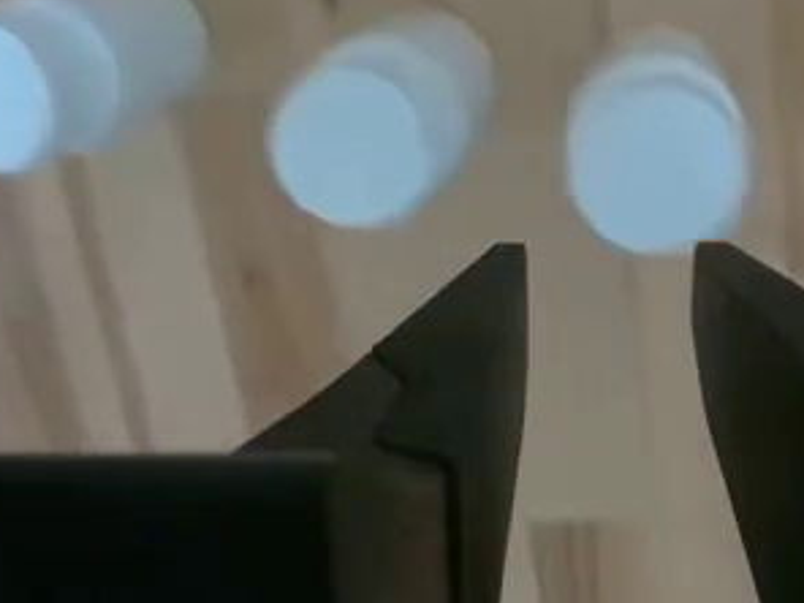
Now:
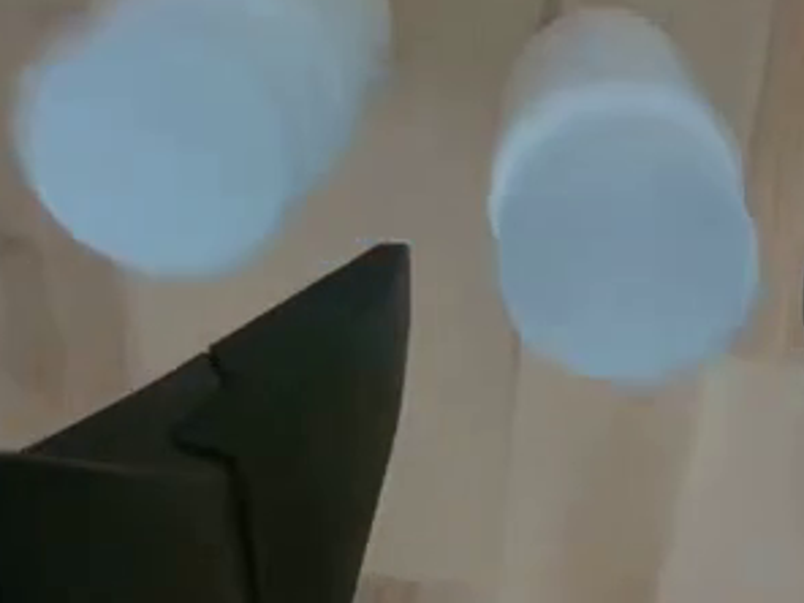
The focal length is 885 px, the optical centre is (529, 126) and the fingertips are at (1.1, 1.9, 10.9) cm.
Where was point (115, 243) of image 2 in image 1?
[332, 210]
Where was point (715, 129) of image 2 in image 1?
[730, 92]
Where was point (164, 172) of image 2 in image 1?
[358, 158]
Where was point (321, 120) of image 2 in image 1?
[447, 118]
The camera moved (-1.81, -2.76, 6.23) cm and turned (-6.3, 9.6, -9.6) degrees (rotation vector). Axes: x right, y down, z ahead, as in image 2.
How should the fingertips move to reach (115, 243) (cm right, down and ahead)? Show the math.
Same point in image 1: (332, 210)
Lens distortion: small
Corrected for the turn = (332, 210) rotated by (6.3, -9.6, 9.6) degrees = (166, 66)
Parallax in y = 66 − 243 = -177 px
Pixels from centre = 66 − 126 = -60 px
Depth = (focal length × move down − pixels from centre × move ahead) / parallax = (885 × (-2.76) − (-60) × 6.23) / (-177) = (-2442.6 − (-373.8)) / (-177) = -2068.8 / (-177) = 11.7 cm
Right of the camera = (x − centre x) × depth / focal length = (115 − 529) × 11.7 / 885 = -5.5 cm
Down from the camera = (y − centre y) × depth / focal length = (243 − 126) × 11.7 / 885 = 1.5 cm
Offset = (right, down, depth) − fingertips = (-5.5, 1.5, 11.7) − (1.1, 1.9, 10.9) = (-6.6, -0.4, 0.8) cm
Is that point where the fingertips would close? no
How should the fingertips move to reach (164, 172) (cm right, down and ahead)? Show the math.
Same point in image 1: (358, 158)
Lens distortion: small
Corrected for the turn = (358, 158) rotated by (6.3, -9.6, 9.6) degrees = (202, 17)
Parallax in y = 17 − 172 = -155 px
Pixels from centre = 17 − 126 = -109 px
Depth = (focal length × move down − pixels from centre × move ahead) / parallax = (885 × (-2.76) − (-109) × 6.23) / (-155) = (-2442.6 − (-679.07)) / (-155) = -1763.53 / (-155) = 11.4 cm
Right of the camera = (x − centre x) × depth / focal length = (164 − 529) × 11.4 / 885 = -4.7 cm
Down from the camera = (y − centre y) × depth / focal length = (172 − 126) × 11.4 / 885 = 0.6 cm
Offset = (right, down, depth) − fingertips = (-4.7, 0.6, 11.4) − (1.1, 1.9, 10.9) = (-5.8, -1.3, 0.5) cm
Is that point where the fingertips would close? no
